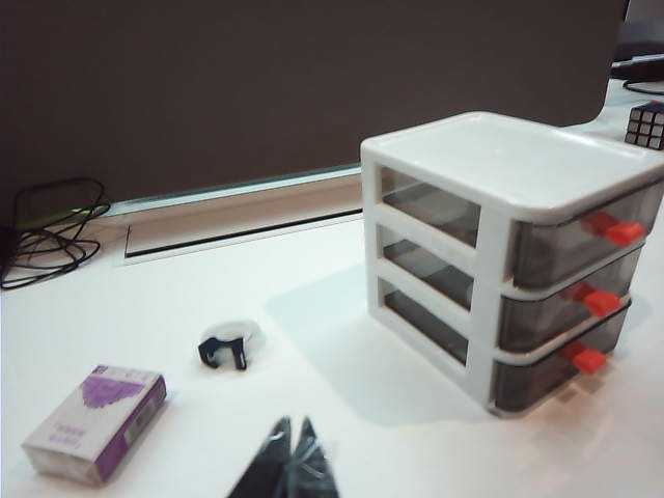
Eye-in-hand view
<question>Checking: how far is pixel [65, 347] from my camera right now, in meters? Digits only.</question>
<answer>0.410</answer>
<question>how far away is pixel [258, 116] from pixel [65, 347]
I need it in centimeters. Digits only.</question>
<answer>36.6</answer>
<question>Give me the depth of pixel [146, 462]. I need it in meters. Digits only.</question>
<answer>0.302</answer>
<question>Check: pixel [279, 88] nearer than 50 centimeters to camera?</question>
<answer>no</answer>
